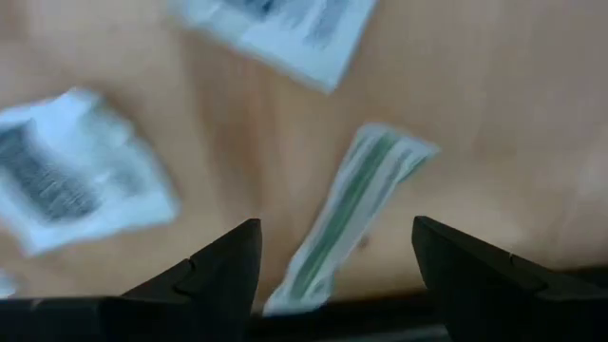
Query: From the camera's view, which of left or right makes the statement 'the white packet near [85, 186] lies to the ___ of the green-and-white strip near [387, 153]' untrue? Format: JSON
Result: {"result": "right"}
Query: If the arm adds an item to the right end of the row formed by the white packet near [85, 186] and the green-and-white strip near [387, 153], which one does it go next to, the green-and-white strip near [387, 153] or the white packet near [85, 186]? Format: JSON
Result: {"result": "the green-and-white strip"}
